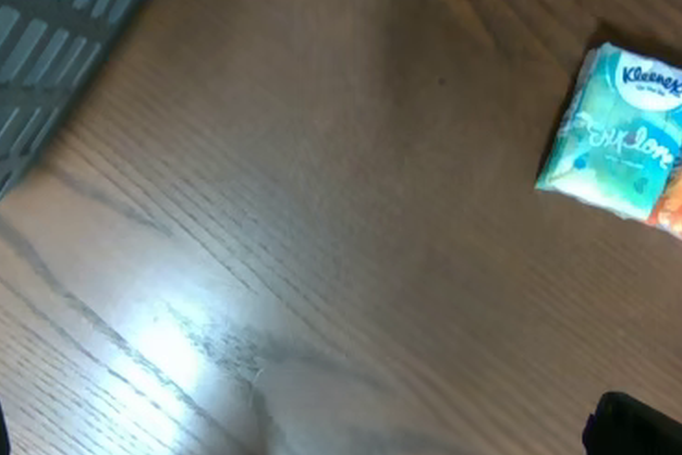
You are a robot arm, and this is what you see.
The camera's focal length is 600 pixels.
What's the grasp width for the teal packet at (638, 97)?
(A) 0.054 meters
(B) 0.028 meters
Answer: A
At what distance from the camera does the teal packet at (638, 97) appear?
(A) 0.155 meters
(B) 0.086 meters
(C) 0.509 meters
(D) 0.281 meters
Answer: D
